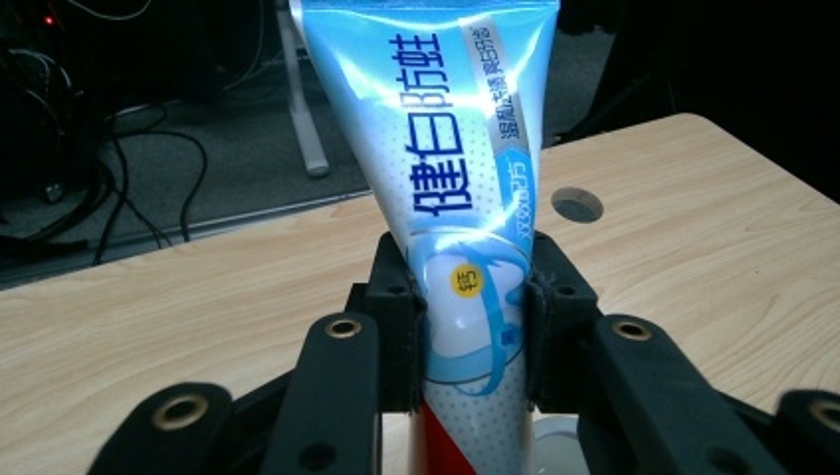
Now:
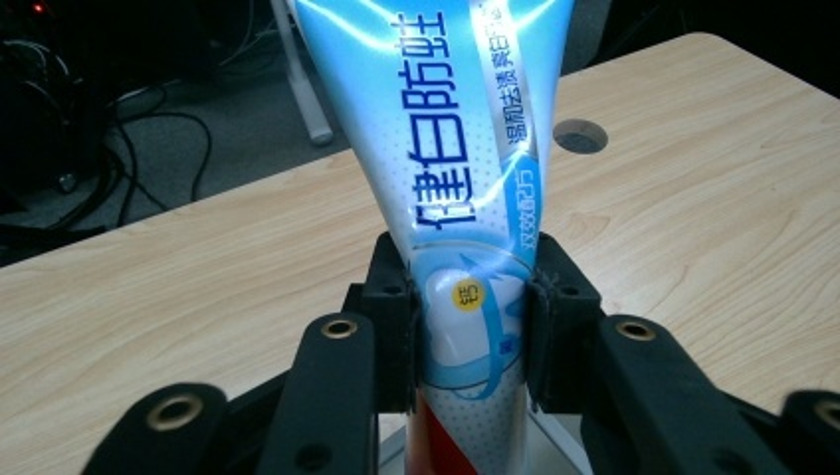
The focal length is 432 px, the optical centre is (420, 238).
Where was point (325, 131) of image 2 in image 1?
[322, 164]
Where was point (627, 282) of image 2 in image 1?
hidden
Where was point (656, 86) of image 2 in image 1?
[650, 161]
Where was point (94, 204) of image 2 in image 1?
[78, 217]
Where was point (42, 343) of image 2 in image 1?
[24, 378]
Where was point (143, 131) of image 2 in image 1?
[138, 148]
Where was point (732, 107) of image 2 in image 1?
[719, 188]
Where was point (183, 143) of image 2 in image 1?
[177, 163]
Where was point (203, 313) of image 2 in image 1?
[196, 358]
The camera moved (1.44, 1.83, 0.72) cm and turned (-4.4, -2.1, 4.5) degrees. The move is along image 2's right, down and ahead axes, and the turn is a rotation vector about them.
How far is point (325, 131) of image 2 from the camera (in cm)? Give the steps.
Same point in image 1: (322, 164)
Lens distortion: small
With the camera's turn undone = (322, 164) rotated by (4.4, 2.1, -4.5) degrees = (330, 138)
Parallax in y = 138 - 131 = 7 px, too small to triangulate
Depth ≈ 134.2 cm
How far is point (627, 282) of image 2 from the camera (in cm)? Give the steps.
Same point in image 1: hidden, so can't triangulate
Depth ≈ 30.0 cm
